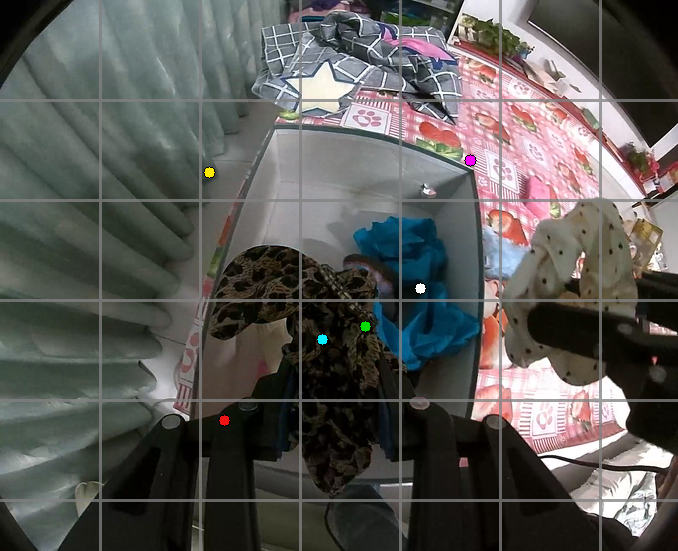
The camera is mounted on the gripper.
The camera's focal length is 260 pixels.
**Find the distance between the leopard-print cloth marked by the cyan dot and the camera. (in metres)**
Approx. 0.095 meters.

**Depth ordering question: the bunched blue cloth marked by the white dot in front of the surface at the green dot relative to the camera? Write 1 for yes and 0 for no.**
0

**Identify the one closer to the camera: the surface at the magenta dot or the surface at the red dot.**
The surface at the red dot.

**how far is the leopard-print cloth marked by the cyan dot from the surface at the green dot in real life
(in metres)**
Approx. 0.017 meters.

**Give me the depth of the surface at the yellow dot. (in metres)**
Approx. 0.846 meters.

